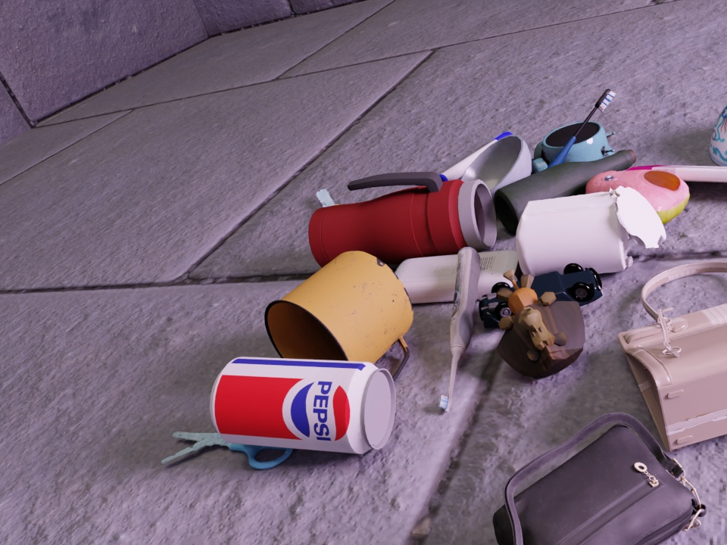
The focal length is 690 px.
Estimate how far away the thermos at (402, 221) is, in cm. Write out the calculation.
Opposite edges: (309, 240), (494, 211)
Physical size parallel to the image plane ≈ 20.8 cm
Size in pixels = √((494 − 309)² + (240 − 211)²) = 187 px
Distance from the camera = focal length × physical size / size in pixels = 690 × 20.8 / 187 = 76.7 cm
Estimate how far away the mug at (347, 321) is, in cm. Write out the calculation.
Opposite edges: (264, 314), (413, 314)
Physical size parallel to the image plane ≈ 13.4 cm
Size in pixels = 413 − 264 = 149 px
Distance from the camera = focal length × physical size / size in pixels = 690 × 13.4 / 149 = 62.1 cm
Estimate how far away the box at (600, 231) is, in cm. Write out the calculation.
Opposite edges: (516, 249), (664, 226)
Physical size parallel to the image plane ≈ 14.1 cm
Size in pixels = √((664 − 516)² + (249 − 226)²) = 150 px
Distance from the camera = focal length × physical size / size in pixels = 690 × 14.1 / 150 = 64.9 cm
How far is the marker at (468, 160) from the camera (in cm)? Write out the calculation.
Opposite edges: (442, 180), (512, 133)
Physical size parallel to the image plane ≈ 11.9 cm
Size in pixels = √((512 − 442)² + (180 − 133)²) = 84 px
Distance from the camera = focal length × physical size / size in pixels = 690 × 11.9 / 84 = 97.8 cm
